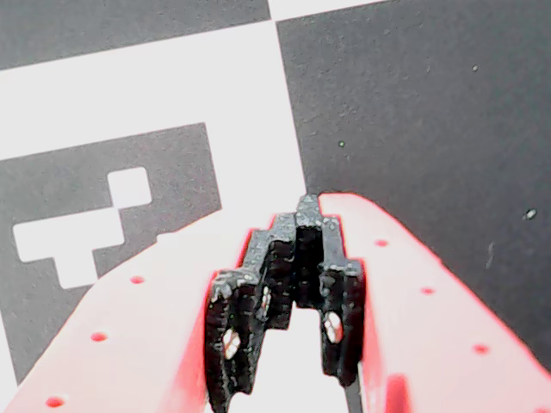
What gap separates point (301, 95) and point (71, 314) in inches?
2.09

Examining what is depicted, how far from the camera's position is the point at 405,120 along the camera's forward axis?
0.089 m

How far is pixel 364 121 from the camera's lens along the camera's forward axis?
0.090 metres

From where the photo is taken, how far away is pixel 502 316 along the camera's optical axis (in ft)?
0.299

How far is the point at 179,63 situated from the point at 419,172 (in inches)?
1.67

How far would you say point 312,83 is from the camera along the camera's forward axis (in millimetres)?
90

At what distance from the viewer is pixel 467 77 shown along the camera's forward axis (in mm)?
88

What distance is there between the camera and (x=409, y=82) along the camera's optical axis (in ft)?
0.291

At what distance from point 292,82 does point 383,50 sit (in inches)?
0.60

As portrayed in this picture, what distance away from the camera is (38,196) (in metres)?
0.092

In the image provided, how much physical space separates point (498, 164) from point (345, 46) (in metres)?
0.031

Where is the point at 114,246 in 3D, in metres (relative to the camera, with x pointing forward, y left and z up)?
(0.092, 0.030, -0.007)

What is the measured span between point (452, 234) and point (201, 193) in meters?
0.041

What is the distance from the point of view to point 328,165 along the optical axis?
9.1cm

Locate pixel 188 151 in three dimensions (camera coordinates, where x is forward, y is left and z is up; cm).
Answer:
(9.1, 1.7, 0.8)

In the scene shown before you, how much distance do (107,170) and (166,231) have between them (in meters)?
0.014

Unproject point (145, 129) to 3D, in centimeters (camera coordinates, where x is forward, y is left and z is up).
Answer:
(9.1, 2.4, 1.2)

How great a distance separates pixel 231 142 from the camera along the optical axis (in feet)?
0.299
